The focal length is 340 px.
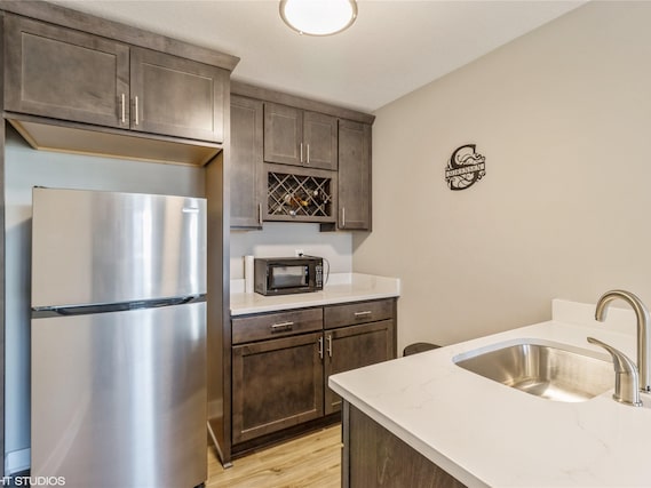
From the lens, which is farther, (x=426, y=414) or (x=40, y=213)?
(x=40, y=213)

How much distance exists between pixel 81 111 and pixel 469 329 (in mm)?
2431

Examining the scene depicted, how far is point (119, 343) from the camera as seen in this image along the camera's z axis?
5.24 ft

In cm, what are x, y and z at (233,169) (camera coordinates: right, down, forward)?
(-63, -51, 236)

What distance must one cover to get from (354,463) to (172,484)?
1285mm

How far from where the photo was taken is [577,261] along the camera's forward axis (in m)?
1.59

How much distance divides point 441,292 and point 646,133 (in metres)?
1.36

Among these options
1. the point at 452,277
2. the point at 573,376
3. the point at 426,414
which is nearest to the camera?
the point at 426,414

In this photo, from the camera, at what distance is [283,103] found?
98.3 inches

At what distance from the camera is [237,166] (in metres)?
2.37

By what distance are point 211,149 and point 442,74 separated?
1.60 metres

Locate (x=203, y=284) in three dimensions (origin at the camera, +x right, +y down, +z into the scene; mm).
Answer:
(-643, 211, 1814)

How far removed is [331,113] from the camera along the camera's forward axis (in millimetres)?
2711

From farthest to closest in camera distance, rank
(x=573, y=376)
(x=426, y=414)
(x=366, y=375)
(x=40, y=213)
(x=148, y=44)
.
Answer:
(x=148, y=44)
(x=40, y=213)
(x=573, y=376)
(x=366, y=375)
(x=426, y=414)

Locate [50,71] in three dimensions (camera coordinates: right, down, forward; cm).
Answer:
(-125, -79, 160)

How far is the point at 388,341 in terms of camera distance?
104 inches

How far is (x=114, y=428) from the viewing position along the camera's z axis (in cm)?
160

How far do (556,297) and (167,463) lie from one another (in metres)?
2.14

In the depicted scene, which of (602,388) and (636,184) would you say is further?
(636,184)

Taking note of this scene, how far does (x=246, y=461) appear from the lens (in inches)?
81.4

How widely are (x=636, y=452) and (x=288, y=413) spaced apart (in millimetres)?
1922

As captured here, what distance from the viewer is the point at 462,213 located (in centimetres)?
216

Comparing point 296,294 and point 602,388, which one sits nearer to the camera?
point 602,388
